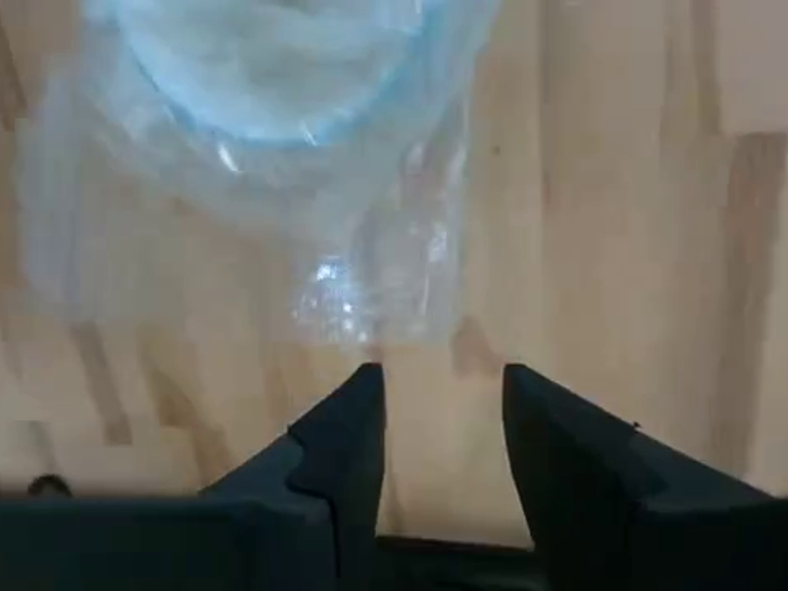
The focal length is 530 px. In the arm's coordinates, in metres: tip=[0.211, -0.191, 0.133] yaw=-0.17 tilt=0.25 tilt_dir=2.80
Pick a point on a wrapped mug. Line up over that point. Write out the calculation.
Wrapped mug: pixel (273, 99)
Going straight down, the gripper lands at: (498, 255)
Gap right in the image ~ -0.099 m
Gap up in the image ~ 0.066 m
Image right, in the arm's axes = (cos(yaw), sin(yaw)) = (cos(-0.17), sin(-0.17)) = (0.986, -0.169)
Image up, in the arm's axes = (-sin(yaw), cos(yaw)) = (0.169, 0.986)
Move = gap right * image right + gap up * image up = -0.099 * (0.986, -0.169) + 0.066 * (0.169, 0.986) = (-0.086, 0.082) m
New position = tip + move = (0.211, -0.191) + (-0.086, 0.082) = (0.125, -0.109) m
Distance to move = sqrt((-0.086)**2 + 0.082**2) = 0.119 m
Lined up already (within 0.02 m)? 0.119 >= 0.02, so no
